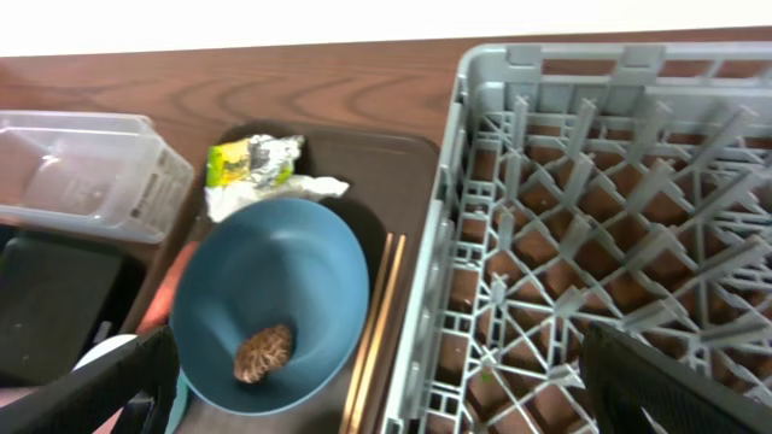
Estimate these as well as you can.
Does reaching the blue plate near column 278, row 267 mean moving the hand left or right? Answer in JSON.
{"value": "left"}
Distance, please: fingertips to the brown serving tray near column 384, row 162. Measure in meters. No need to be exact. Answer in JSON.
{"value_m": 0.37}
Need depth of the blue plate near column 278, row 267 from the camera. Measure in meters. No need to be exact. Answer in JSON.
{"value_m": 0.42}
